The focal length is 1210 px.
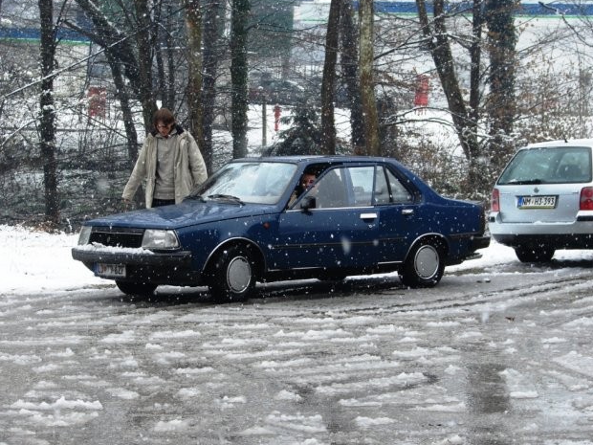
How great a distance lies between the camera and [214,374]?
7.82 meters

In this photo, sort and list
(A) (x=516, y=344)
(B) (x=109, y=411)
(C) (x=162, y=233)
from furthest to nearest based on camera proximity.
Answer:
(C) (x=162, y=233)
(A) (x=516, y=344)
(B) (x=109, y=411)

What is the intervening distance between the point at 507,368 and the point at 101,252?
503 centimetres

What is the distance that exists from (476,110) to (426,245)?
58.2 ft

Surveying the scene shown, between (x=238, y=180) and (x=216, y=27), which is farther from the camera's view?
(x=216, y=27)

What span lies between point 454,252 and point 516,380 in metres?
6.16

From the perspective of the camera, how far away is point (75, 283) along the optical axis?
13.7m

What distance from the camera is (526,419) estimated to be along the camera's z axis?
6.42 meters

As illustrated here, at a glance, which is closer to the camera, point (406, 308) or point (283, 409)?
point (283, 409)

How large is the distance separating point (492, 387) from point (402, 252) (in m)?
5.88

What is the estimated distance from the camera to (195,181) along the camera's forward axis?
13.9 meters

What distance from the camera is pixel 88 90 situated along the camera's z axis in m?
31.2

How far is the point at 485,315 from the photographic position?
1101cm

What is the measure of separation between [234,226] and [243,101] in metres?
20.6

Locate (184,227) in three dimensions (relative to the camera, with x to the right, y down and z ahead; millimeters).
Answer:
(-1063, 45, 11467)

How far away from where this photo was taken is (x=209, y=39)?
31.5m

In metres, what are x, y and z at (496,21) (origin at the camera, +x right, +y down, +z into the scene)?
(5.42, -5.43, 32.77)

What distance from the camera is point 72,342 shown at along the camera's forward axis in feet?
30.2

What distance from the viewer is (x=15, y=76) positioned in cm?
3068

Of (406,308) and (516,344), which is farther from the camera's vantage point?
(406,308)

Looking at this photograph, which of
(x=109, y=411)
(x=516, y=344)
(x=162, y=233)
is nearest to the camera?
(x=109, y=411)

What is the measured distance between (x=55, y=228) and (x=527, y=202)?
14.9 m

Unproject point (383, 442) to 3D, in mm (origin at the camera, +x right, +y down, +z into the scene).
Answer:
(420, 1068, 5890)
